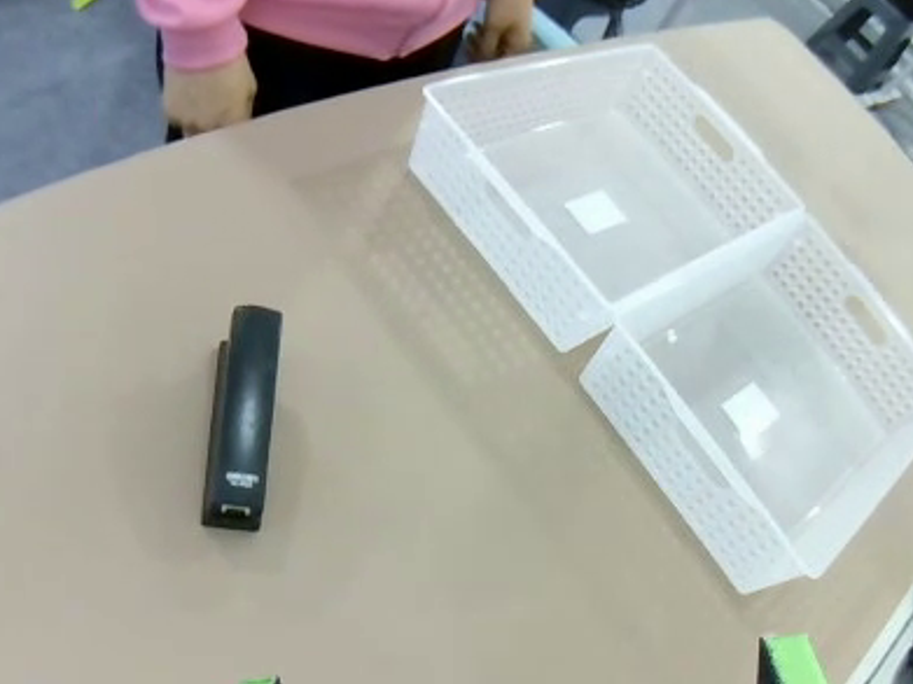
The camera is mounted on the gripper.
<question>What's the physical length of the stapler at (244, 416)? Answer in a sentence.</question>
<answer>The estimate for the length of the stapler at (244, 416) is 4.8 in.</answer>
<question>Would you mind estimating how wide the stapler at (244, 416) is? Answer in a sentence.</question>
<answer>In reality, the stapler at (244, 416) is 1.2 in wide.</answer>
<question>distance camera the stapler at (244, 416)
Answer in a sentence.</question>
<answer>The camera is separated from the stapler at (244, 416) by 17.1 in.</answer>
